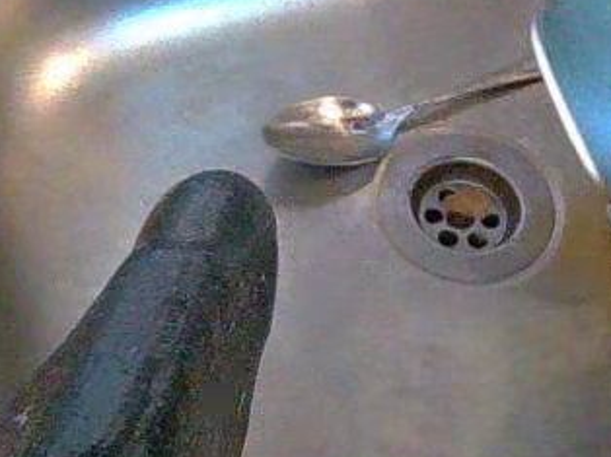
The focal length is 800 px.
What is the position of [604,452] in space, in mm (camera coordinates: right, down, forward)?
(115, 86, 299)

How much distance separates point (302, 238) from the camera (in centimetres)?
35.2

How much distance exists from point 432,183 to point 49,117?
172 mm

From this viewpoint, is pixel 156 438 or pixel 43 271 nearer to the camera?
pixel 156 438

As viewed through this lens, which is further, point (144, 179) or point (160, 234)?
point (144, 179)

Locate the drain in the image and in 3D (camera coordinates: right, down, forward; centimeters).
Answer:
(467,209), at (7.6, -0.9, 36.2)

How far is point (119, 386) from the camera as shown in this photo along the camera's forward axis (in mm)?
67

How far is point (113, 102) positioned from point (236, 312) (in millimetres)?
297

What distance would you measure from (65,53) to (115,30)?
2.6cm

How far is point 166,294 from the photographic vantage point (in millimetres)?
76

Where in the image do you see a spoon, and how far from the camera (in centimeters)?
(349,117), 36.1 centimeters

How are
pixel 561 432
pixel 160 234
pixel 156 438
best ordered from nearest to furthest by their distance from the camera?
pixel 156 438
pixel 160 234
pixel 561 432

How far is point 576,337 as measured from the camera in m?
0.321

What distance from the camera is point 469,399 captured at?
0.311m

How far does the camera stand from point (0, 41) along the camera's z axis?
31.7cm

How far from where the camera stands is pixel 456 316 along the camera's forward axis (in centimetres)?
32.9

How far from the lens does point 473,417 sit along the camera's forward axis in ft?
1.008

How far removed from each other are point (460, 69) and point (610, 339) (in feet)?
0.504

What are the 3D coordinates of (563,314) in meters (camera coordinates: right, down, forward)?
(0.109, 0.036, 0.327)
